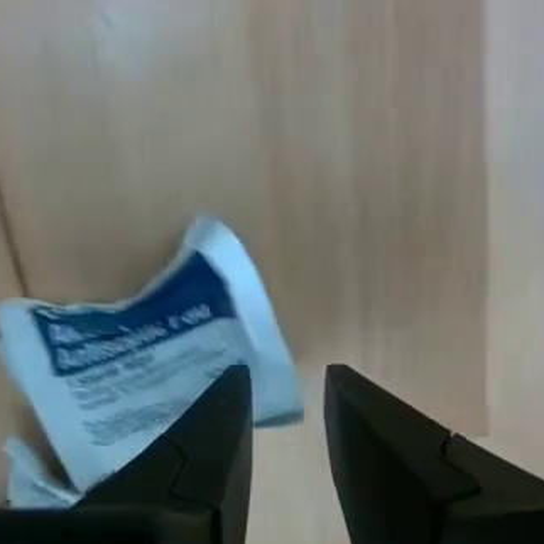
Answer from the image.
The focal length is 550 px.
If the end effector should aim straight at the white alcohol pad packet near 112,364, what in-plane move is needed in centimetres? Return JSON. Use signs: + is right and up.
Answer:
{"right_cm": -3.7, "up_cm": 0.7}
